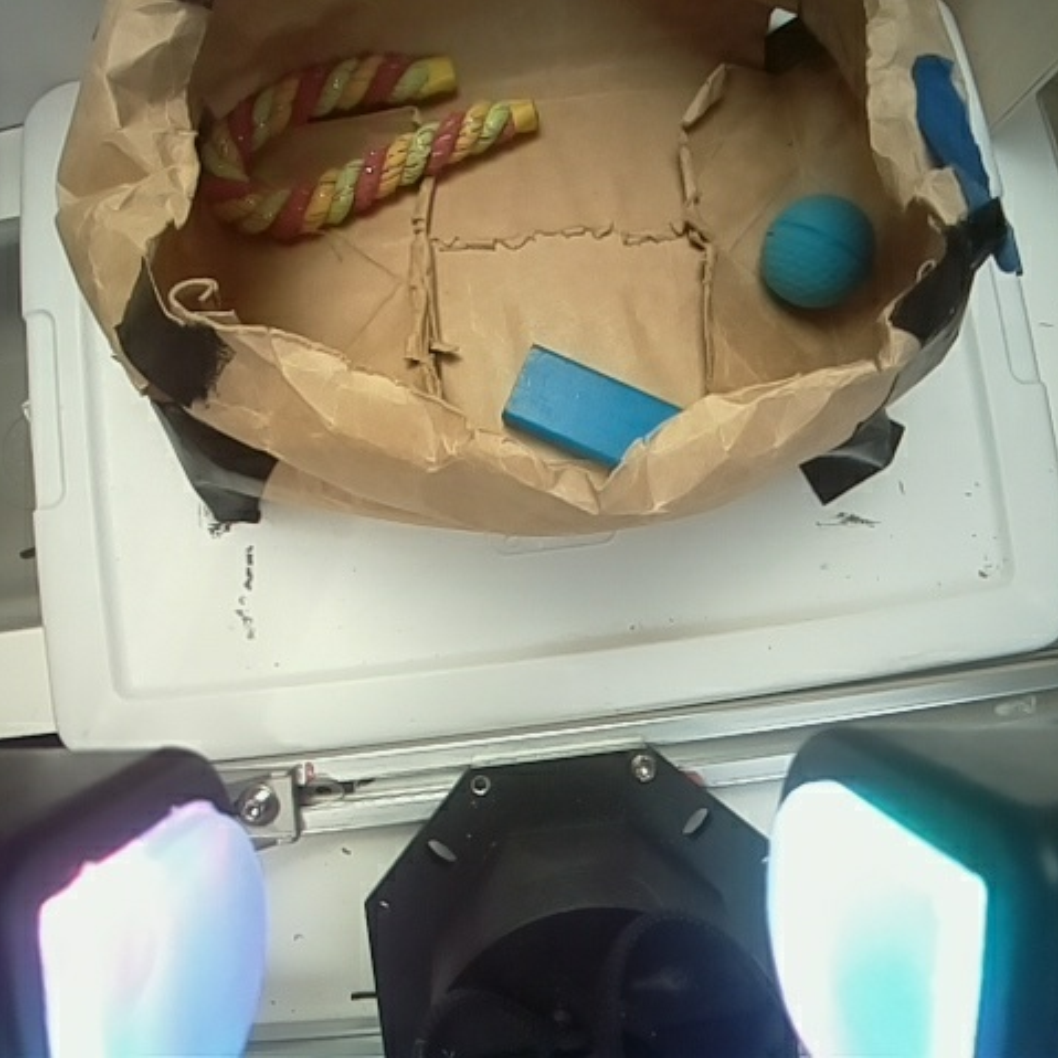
Q: In image coordinates, is the block at (586, 409) located right or left of the bag at (122, 186)?
A: right
Q: Which way must the ball move to reach the block at (586, 409), left or right?
A: left
Q: With the ball as the reference, is the block at (586, 409) down or up on screen?
A: down
Q: Is the ball narrow enough to fit between fingers that open to 70 mm? Answer yes or no.
A: yes
Q: Tell me whether the bag at (122, 186) needs to go down or up in the image to reach the block at (586, 409).
A: down
